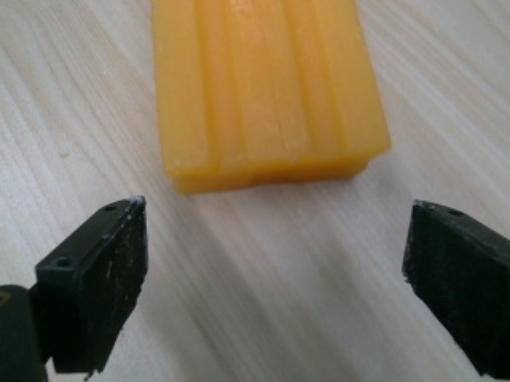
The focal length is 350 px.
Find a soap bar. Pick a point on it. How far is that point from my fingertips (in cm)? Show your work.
Where the fingertips would meet: at (269, 210), depth ≈ 11.2 cm
Soap bar: at (271, 118), depth ≈ 10.6 cm
Ahead = object depth - fingertip depth = 10.6 - 11.2 = -0.6 cm
Right of the fingertips ≈ 0.0 cm
Down from the fingertips ≈ -2.9 cm
Total distance = √(ahead² + right² + down²) = √((-0.6)² + 0.0² + (-2.9)²) = 3.0 cm
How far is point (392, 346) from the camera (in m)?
0.119
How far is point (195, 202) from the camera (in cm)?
13.0
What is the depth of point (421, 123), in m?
0.141
